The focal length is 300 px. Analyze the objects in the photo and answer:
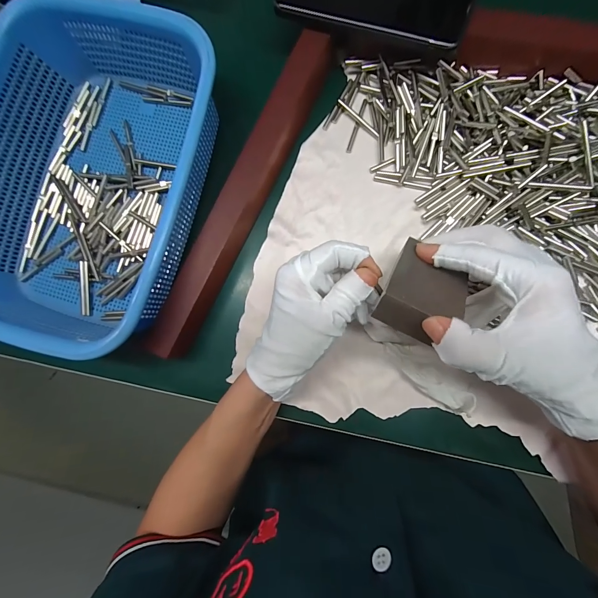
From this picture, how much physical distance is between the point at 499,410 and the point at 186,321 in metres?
0.280

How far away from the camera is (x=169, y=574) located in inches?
8.19

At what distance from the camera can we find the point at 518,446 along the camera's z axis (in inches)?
10.04

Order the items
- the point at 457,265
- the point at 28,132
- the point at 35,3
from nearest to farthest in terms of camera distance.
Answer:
the point at 457,265
the point at 35,3
the point at 28,132

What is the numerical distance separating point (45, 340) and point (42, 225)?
0.441ft

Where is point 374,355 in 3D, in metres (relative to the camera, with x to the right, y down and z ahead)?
(0.069, 0.051, 0.274)

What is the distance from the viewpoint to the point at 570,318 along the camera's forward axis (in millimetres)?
164

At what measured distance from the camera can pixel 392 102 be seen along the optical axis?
0.274 meters

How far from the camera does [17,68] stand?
0.271 metres

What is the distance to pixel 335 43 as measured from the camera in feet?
0.933

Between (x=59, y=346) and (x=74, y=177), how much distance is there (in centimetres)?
17.8

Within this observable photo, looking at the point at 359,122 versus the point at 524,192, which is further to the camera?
the point at 359,122

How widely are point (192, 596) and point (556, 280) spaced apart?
0.284m

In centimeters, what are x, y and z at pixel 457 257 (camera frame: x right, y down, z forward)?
(9.9, -2.6, 18.7)

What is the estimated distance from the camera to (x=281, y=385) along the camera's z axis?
216 mm

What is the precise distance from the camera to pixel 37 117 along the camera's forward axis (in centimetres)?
29.7

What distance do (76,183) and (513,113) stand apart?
41.7 centimetres

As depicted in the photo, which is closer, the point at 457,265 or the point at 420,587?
the point at 420,587

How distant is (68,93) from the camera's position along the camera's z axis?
313 millimetres

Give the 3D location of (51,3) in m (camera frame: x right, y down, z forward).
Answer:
(-0.206, -0.246, 0.249)

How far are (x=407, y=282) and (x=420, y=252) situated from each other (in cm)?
3.0

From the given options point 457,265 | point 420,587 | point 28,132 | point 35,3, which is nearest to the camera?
point 420,587

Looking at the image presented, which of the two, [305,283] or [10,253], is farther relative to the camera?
[10,253]
